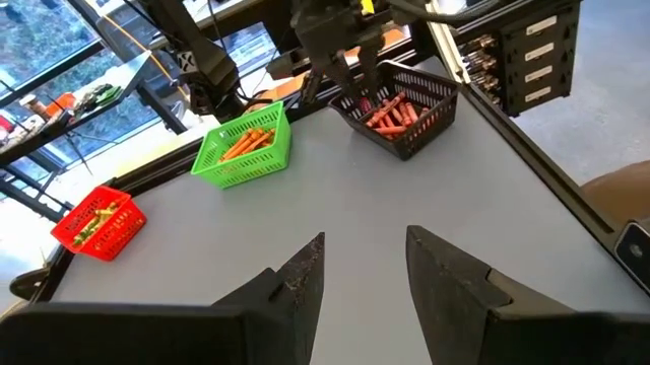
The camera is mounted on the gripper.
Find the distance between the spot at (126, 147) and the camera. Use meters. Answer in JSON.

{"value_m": 3.2}

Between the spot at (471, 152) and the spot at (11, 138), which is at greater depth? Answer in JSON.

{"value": "spot at (11, 138)"}

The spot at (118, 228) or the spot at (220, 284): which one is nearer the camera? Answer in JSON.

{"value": "spot at (220, 284)"}

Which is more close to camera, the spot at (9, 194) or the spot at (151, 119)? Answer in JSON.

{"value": "spot at (9, 194)"}

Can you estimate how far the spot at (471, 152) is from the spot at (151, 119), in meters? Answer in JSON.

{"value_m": 3.5}

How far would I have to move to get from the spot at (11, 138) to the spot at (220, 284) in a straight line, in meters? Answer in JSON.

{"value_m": 2.3}

